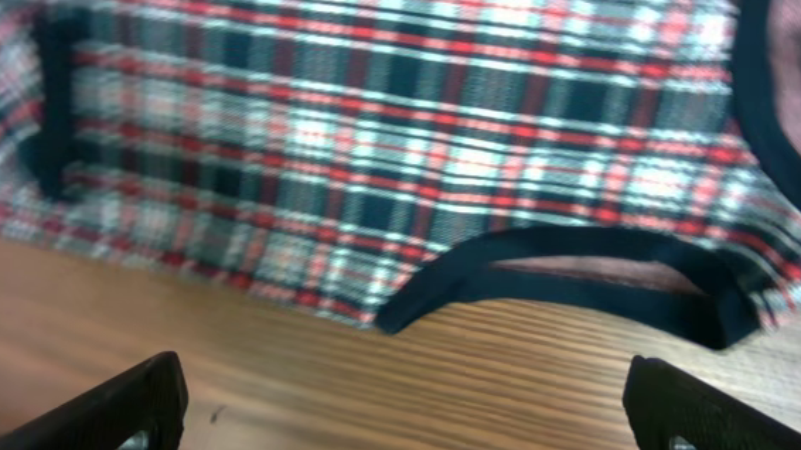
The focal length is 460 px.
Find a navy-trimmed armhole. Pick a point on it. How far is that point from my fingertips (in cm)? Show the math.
Where the fingertips would meet: pixel (415, 376), depth ≈ 9.5 cm
Navy-trimmed armhole: pixel (711, 320), depth ≈ 22.2 cm
Forward = object depth - fingertip depth = 22.2 - 9.5 = 12.7 cm
Right of the fingertips ≈ 14.4 cm
Down from the fingertips ≈ 2.0 cm
Straight-line distance = sqrt(forward^2 + right^2 + down^2) = sqrt(12.7^2 + 14.4^2 + 2.0^2) = 19.3 cm
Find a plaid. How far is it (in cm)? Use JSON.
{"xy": [3, 84], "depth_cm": 26.6}
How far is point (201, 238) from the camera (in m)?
0.277
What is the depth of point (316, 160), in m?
0.251
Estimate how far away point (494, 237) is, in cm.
24.2
